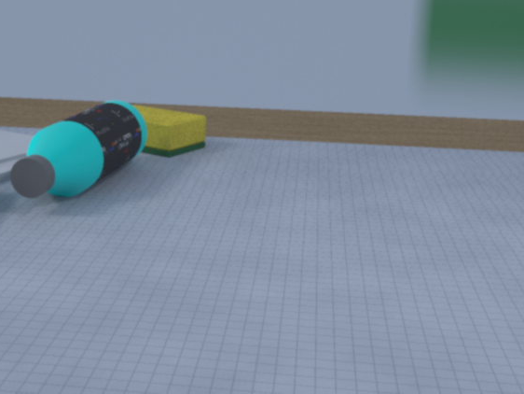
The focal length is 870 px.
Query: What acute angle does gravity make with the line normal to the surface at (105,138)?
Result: 61°
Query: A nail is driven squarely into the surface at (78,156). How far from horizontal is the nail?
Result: 21°
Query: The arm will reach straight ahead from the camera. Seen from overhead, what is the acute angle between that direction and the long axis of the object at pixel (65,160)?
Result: 11°
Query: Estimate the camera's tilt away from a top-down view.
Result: 74°
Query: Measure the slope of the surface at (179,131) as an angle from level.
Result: 90°
